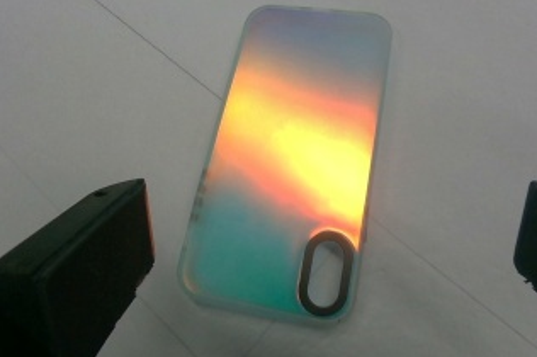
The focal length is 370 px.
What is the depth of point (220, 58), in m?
0.195
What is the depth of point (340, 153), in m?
0.172
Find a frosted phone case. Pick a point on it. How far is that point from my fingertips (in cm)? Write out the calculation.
Where the fingertips would meet: pixel (327, 194), depth ≈ 11.2 cm
Frosted phone case: pixel (279, 203), depth ≈ 16.8 cm
Ahead = object depth - fingertip depth = 16.8 - 11.2 = 5.6 cm
Right of the fingertips ≈ -1.7 cm
Down from the fingertips ≈ 0.7 cm
Straight-line distance = √(ahead² + right² + down²) = √(5.6² + (-1.7)² + 0.7²) = 5.9 cm
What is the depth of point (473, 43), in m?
0.186
